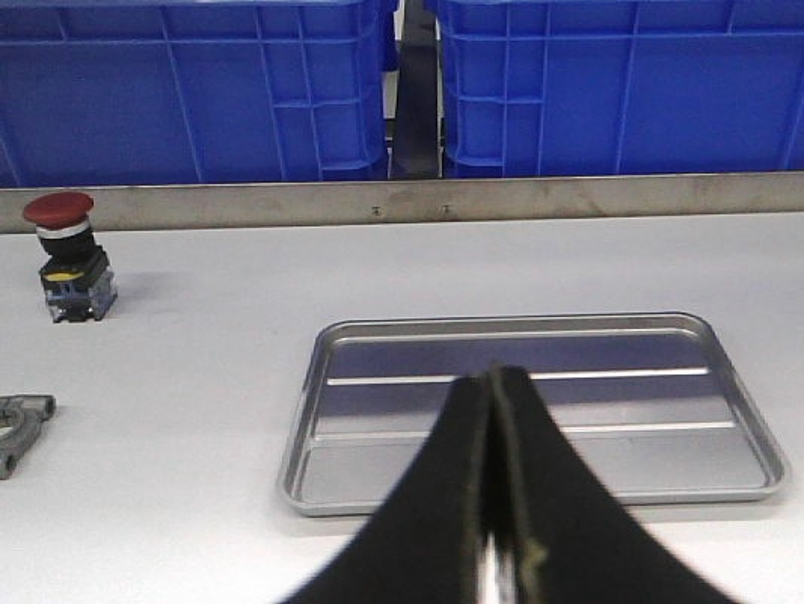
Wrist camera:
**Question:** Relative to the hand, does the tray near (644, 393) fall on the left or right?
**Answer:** Right.

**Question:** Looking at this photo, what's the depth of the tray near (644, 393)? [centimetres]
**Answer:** Roughly 40.9 cm.

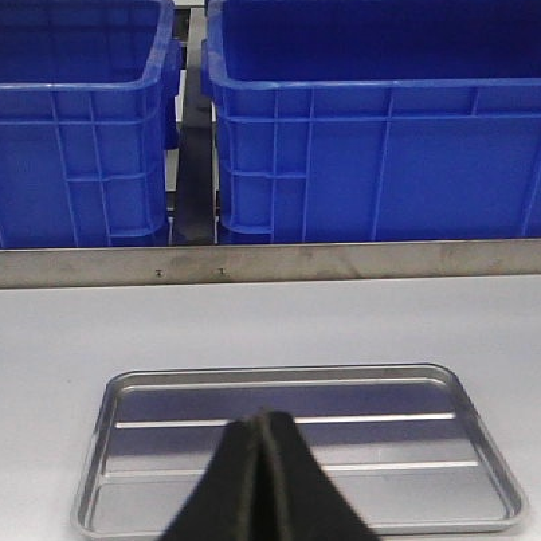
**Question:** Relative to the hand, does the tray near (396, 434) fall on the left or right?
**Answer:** Right.

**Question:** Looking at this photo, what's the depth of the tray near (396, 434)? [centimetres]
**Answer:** Roughly 41.0 cm.

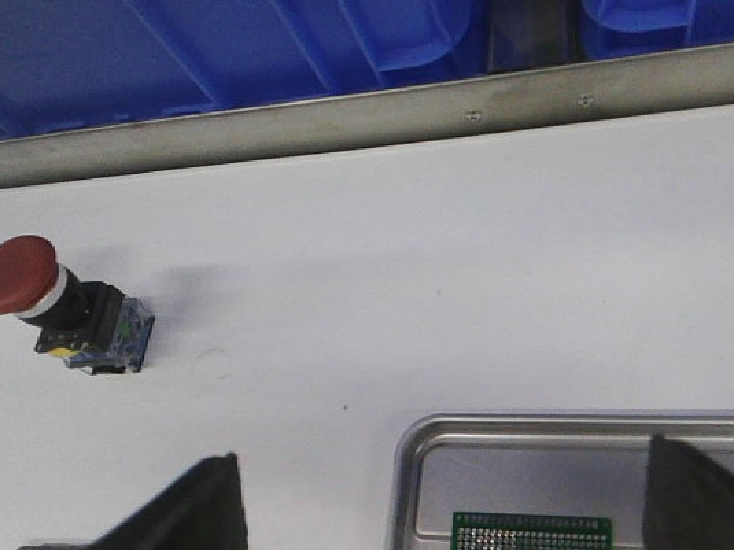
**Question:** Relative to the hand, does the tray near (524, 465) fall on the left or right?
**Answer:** Right.

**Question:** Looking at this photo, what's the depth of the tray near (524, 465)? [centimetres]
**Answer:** Roughly 26.9 cm.

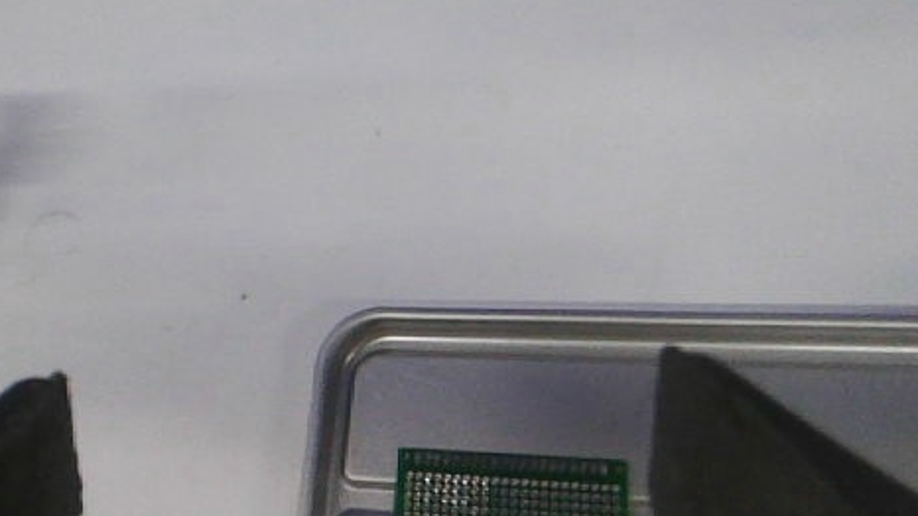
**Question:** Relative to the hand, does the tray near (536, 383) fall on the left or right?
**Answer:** Right.

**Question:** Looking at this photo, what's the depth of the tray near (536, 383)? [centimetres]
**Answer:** Roughly 26.5 cm.

